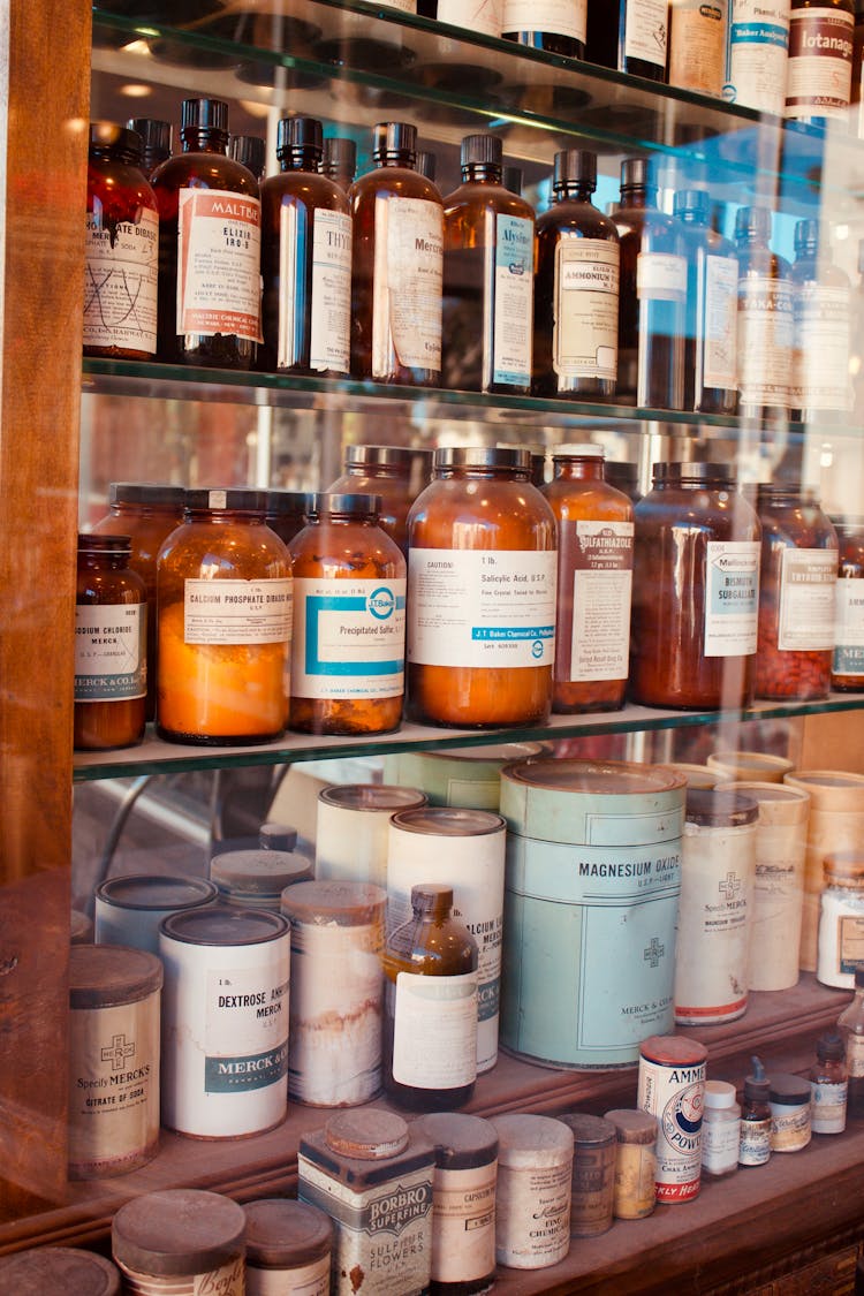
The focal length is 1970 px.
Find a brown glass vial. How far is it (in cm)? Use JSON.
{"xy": [480, 591], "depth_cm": 140.3}
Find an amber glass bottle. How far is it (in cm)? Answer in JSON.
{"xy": [207, 247], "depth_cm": 129.9}
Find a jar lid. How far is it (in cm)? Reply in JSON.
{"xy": [177, 1233], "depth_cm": 123.7}
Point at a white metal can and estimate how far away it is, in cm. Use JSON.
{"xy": [472, 892], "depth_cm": 147.4}
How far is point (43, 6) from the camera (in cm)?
117.6
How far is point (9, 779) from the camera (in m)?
1.206
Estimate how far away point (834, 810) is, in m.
1.736
